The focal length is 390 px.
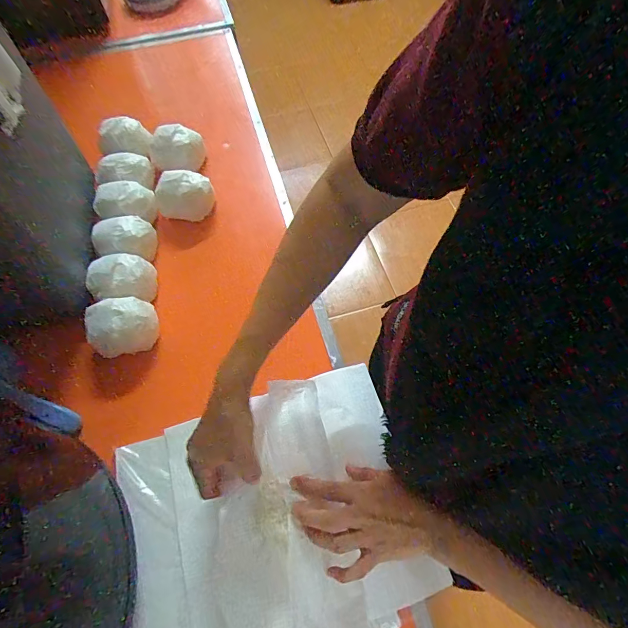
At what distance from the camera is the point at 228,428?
0.394m

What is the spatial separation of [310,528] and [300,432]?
4.06 inches

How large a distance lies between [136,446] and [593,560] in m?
0.460

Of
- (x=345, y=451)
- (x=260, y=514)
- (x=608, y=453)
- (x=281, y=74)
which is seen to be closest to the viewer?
(x=608, y=453)

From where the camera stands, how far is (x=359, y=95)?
0.706m

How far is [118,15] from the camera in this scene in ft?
3.089

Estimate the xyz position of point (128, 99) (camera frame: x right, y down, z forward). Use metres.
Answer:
(-0.518, -0.599, 1.082)

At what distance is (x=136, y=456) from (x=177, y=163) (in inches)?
18.65

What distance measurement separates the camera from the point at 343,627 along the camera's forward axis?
37.4 centimetres

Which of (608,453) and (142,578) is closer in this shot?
(608,453)

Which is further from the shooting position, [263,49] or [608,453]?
[263,49]

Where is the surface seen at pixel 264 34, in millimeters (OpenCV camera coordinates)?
(-69, -387, 536)

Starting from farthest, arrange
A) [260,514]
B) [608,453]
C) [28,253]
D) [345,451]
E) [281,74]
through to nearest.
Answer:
[281,74], [28,253], [345,451], [260,514], [608,453]

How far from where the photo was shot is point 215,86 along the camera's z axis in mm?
1097

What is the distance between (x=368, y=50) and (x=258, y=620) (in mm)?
785

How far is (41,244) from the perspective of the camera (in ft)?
1.705

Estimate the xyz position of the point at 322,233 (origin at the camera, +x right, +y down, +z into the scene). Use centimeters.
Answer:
(0.8, -7.9, 38.0)

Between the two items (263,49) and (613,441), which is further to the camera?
(263,49)

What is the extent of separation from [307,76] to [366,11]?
12.4cm

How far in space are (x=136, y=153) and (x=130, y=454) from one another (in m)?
0.473

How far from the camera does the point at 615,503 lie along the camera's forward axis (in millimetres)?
285

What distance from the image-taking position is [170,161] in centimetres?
65.8

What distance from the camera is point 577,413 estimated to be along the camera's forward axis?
1.055ft
